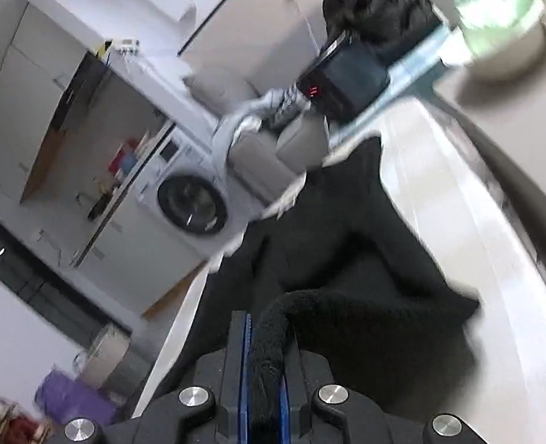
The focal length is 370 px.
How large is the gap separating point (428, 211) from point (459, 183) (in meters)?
0.042

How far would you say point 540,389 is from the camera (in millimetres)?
143

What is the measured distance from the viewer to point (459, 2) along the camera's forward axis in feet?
0.896

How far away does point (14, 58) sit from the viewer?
2.316m

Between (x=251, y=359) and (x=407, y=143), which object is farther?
(x=407, y=143)

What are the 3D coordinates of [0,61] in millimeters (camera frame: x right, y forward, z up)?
(-2291, 2299, 1400)

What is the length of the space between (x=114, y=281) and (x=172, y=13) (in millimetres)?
2429

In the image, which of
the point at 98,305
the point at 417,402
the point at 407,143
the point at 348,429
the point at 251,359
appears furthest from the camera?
the point at 98,305

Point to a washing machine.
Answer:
[191,201]

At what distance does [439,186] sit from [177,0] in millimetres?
2992

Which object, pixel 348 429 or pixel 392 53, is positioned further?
pixel 392 53

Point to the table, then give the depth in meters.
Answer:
(470, 204), 0.295 meters

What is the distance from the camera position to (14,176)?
9.788 ft

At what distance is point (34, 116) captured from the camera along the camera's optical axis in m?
2.608

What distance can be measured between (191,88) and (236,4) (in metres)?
0.817

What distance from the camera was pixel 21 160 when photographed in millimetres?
2871

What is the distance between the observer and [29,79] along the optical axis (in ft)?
7.952

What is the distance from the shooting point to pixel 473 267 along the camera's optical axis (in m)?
0.247

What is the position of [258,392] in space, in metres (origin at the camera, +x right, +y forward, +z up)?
(-0.003, 0.083, -0.041)
